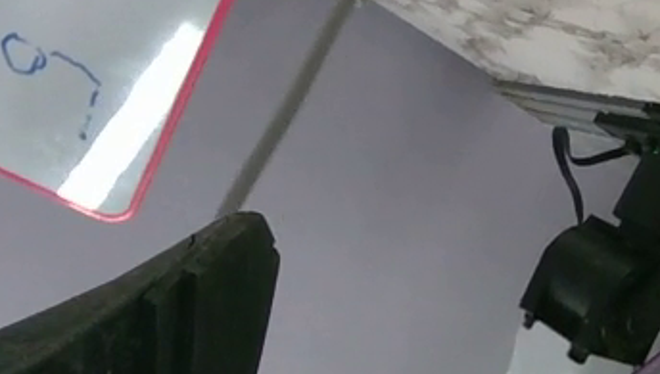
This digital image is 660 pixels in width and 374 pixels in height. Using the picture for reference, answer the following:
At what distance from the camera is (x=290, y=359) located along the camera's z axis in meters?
0.821

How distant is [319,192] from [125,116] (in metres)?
0.269

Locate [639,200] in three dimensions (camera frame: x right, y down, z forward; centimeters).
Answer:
(20.0, 1.0, 51.7)

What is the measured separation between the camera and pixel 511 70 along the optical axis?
64.7cm

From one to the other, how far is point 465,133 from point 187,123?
25.2 centimetres

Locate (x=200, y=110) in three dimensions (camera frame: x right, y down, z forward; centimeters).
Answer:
(-10.7, -6.8, 76.1)

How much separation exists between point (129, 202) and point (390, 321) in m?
0.317

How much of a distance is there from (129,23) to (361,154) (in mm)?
326

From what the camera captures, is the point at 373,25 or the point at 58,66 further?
the point at 373,25

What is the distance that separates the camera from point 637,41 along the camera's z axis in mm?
367

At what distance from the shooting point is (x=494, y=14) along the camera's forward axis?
0.489m

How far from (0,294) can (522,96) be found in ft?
1.544

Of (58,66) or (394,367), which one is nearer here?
(58,66)

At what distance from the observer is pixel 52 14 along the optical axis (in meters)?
0.513

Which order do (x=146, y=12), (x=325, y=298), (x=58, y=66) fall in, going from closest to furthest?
(x=146, y=12), (x=58, y=66), (x=325, y=298)

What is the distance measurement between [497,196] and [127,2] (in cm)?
44.3

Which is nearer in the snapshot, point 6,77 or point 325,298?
point 6,77

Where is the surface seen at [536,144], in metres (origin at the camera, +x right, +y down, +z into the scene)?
(0.206, -0.041, 0.813)

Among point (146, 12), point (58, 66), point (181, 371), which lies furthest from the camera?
point (58, 66)

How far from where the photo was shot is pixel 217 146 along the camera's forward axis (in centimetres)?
76.9

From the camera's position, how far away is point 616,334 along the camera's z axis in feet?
1.627

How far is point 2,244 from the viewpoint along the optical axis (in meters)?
0.763

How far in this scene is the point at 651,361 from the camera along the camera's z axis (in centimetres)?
50.9
